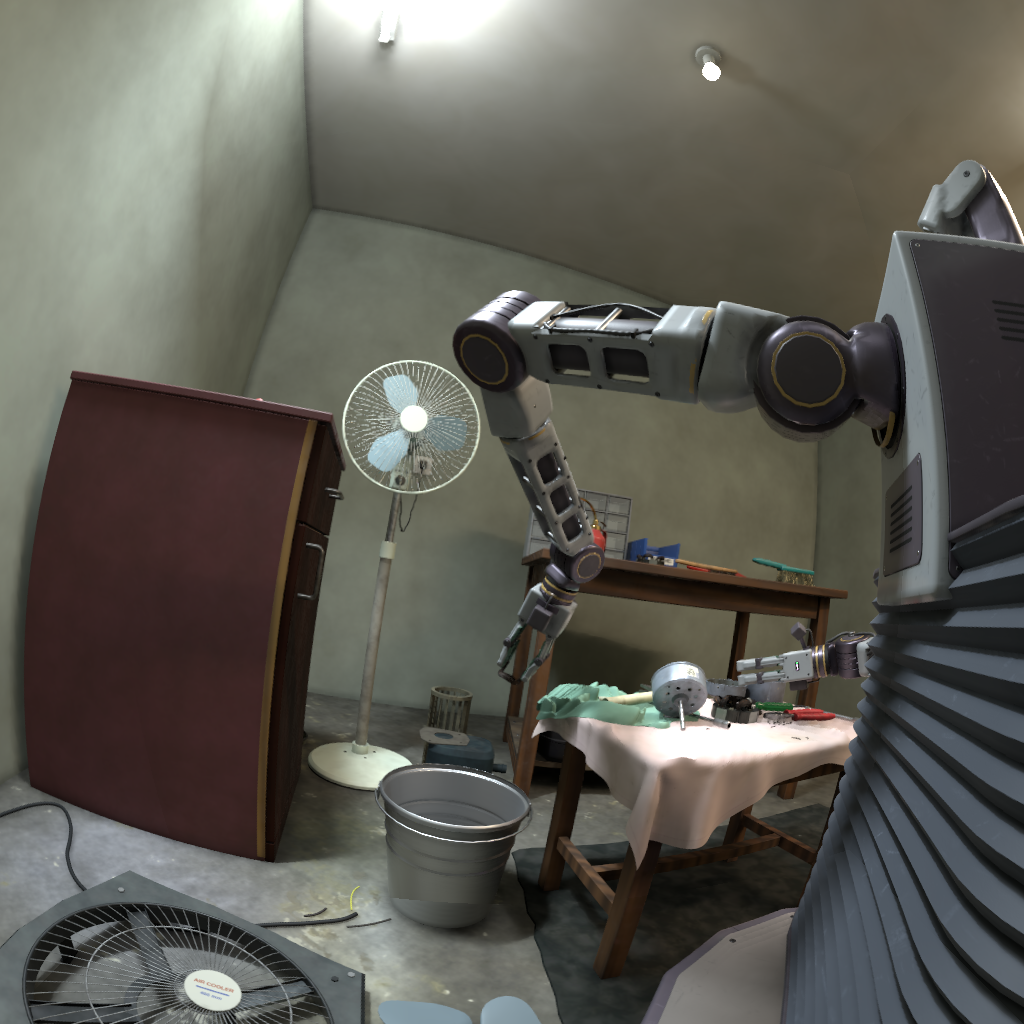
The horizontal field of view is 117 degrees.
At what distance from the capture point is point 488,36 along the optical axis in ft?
4.000

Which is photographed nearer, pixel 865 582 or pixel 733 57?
pixel 733 57

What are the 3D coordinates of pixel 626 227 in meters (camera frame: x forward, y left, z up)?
(2.235, -0.588, 1.461)

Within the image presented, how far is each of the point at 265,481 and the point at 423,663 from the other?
63.34 inches

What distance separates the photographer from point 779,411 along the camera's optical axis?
38.1cm

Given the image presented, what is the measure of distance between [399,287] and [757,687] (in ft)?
7.891

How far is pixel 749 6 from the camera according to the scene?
0.878 metres

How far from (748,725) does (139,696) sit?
116.7 cm

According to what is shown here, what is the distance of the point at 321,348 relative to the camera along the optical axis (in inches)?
89.06

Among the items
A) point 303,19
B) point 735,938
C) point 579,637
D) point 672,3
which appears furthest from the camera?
point 579,637

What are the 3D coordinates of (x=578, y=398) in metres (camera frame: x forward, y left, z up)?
(2.611, -0.356, 0.607)

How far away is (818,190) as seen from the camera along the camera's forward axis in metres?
1.607

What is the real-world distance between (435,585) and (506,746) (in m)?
0.820

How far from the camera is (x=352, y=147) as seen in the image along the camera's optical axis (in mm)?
1842

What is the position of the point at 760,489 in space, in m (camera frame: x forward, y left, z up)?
(2.913, -1.583, 0.143)

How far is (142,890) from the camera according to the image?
0.446 metres

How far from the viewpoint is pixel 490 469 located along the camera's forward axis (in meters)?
2.439

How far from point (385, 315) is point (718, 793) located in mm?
2451

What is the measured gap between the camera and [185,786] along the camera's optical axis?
72.9 centimetres

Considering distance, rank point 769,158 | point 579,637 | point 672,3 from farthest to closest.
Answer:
point 579,637
point 769,158
point 672,3

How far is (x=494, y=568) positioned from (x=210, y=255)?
1.828 m

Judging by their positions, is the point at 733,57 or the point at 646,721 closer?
the point at 646,721

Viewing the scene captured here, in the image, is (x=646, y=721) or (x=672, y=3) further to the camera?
(x=672, y=3)
